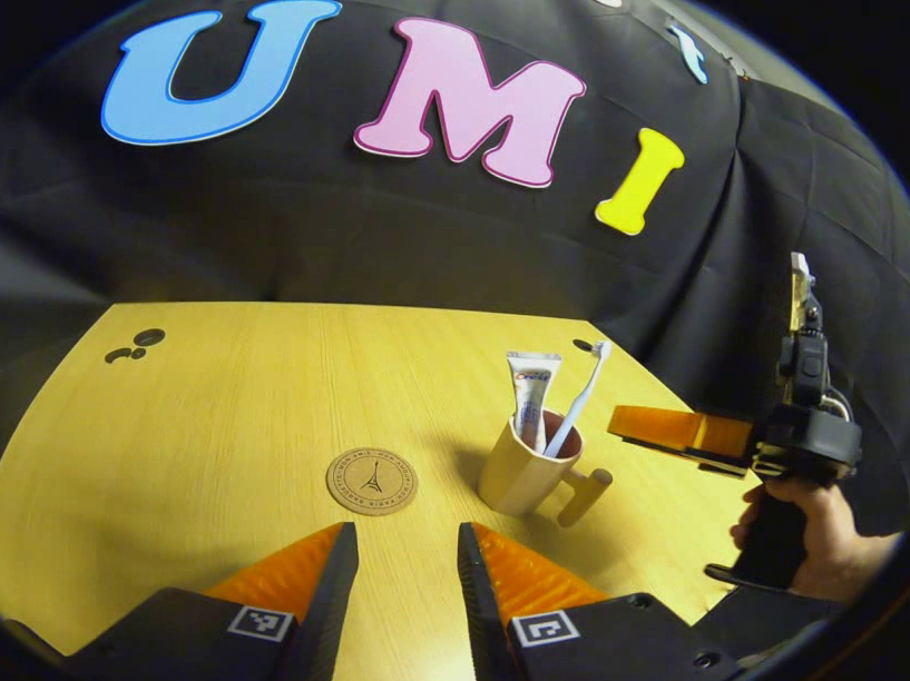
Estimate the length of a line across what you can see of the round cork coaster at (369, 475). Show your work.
True span ≈ 9.2 cm
Opposite edges: (326, 481), (417, 481)
Span in the image = 417 - 326 = 91 px
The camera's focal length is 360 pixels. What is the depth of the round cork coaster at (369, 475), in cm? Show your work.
Distance = focal length × true span / span in the image = 360 × 9.2 / 91 = 36.4 cm
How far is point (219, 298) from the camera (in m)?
0.57
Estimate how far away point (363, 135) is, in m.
0.41
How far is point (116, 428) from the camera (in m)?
0.30
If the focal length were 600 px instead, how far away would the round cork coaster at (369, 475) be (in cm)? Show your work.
Distance = focal length × true span / span in the image = 600 × 9.2 / 91 = 60.7 cm
